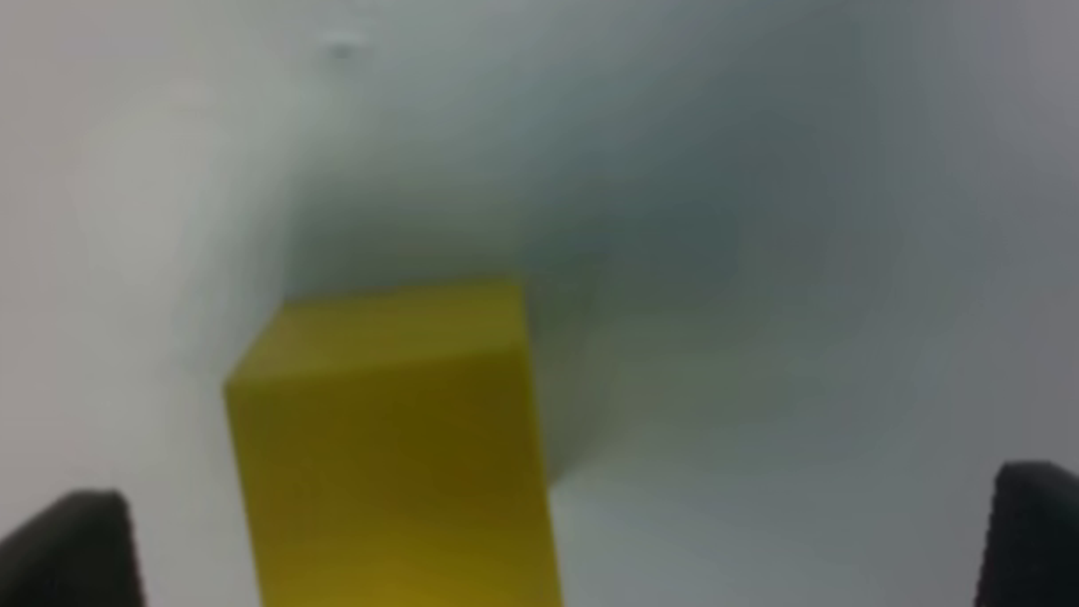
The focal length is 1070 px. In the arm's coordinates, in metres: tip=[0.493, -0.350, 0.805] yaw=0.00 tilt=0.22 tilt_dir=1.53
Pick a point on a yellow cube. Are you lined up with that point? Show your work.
Yellow cube: pixel (394, 462)
Going straight down, the gripper lands at: (540, 465)
Gap right in the picture ≈ -0.020 m
Gap up in the picture ≈ 0.000 m
Picture right, in the arm's axes = (cos(yaw), sin(yaw)) = (cos(0.00), sin(0.00)) = (1.000, 0.000)
Picture up, in the arm's axes = (-sin(yaw), cos(yaw)) = (0.000, 1.000)
Move = gap right · picture right + gap up · picture up = -0.020 · (1.000, 0.000) + 0.000 · (0.000, 1.000) = (-0.020, 0.000) m
New position = tip + move = (0.493, -0.350) + (-0.020, 0.000) = (0.473, -0.350) m
Distance to move = √((-0.020)² + 0.000²) = 0.02000 m
Lined up (within 0.02 m)? 0.02000 ≥ 0.02, so no
